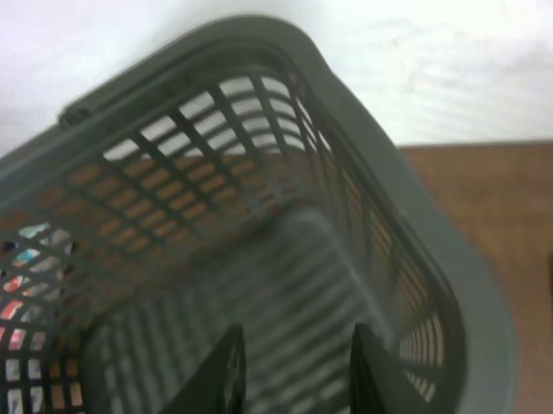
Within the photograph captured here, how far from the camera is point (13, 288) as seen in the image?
0.387 m

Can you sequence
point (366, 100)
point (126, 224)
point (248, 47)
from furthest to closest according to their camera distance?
point (366, 100), point (126, 224), point (248, 47)

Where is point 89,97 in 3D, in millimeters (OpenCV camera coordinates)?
(-136, -80, 281)

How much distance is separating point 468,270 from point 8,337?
1.479 ft

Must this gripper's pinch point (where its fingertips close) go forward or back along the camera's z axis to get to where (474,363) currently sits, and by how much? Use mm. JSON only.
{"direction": "forward", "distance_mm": 49}

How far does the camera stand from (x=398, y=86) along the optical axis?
1.290ft

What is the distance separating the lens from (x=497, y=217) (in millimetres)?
423

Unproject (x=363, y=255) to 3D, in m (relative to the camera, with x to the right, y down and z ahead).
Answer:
(0.092, 0.052, 0.390)

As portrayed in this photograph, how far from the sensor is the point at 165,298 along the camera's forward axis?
484mm

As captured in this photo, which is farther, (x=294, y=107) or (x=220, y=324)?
(x=220, y=324)

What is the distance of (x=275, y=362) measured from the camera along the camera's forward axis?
0.412 m

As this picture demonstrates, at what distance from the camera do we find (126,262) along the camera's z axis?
0.433m

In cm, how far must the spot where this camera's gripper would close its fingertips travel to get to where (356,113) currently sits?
14.7

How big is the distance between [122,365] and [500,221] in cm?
48.6

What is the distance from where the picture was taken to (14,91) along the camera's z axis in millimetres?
500

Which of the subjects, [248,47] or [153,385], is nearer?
[248,47]

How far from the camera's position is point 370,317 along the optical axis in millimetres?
398

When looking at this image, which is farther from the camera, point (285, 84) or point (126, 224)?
point (126, 224)

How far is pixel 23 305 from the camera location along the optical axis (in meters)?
0.408

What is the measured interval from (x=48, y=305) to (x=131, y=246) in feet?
0.381

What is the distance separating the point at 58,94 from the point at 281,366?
43.6 centimetres

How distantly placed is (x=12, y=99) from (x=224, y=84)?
384 mm

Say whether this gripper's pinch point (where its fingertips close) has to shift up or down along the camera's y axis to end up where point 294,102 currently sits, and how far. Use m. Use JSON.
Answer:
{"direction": "up", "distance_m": 0.114}

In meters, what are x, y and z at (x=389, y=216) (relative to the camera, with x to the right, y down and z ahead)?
(0.060, 0.005, 0.192)

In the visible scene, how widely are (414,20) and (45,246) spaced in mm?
391

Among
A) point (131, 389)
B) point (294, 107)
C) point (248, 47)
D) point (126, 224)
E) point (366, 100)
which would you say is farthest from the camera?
point (131, 389)

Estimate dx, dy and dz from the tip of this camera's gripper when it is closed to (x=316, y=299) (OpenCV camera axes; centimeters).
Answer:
(3.9, 7.1, 33.0)
